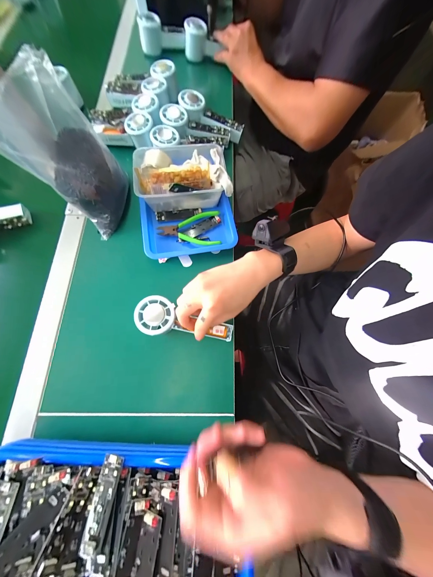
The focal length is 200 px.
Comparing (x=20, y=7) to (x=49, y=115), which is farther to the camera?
(x=20, y=7)

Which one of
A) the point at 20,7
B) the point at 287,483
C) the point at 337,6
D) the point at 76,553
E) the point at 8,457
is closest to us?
the point at 287,483

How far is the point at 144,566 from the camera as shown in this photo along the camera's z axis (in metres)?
0.214

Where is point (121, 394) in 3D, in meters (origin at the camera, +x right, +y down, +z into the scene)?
(-0.191, 0.213, 0.396)

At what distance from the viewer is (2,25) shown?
2.295 ft

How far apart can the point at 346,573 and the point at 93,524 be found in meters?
0.252

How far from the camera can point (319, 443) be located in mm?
343

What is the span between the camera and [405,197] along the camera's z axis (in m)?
0.220

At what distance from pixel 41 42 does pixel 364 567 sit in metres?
1.540

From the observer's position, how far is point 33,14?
0.648 metres

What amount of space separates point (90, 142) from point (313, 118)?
429mm

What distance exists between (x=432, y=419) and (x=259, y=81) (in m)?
0.713

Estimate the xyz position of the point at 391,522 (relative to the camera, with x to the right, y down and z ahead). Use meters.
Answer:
(0.156, 0.208, 0.176)

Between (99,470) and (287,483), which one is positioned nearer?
(287,483)

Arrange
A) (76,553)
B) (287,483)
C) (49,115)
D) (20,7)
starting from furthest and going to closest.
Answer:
(20,7) → (49,115) → (76,553) → (287,483)

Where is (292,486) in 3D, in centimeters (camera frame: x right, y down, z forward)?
(6.0, 15.7, 15.7)

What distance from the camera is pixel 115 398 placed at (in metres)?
0.392

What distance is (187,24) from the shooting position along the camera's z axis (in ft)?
1.582

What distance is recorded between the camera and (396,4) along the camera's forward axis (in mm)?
306

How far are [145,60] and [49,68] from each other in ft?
1.703

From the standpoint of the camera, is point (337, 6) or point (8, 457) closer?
point (8, 457)

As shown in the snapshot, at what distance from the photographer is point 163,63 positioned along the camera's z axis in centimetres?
43.9

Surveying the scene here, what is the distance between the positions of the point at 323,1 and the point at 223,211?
0.425m
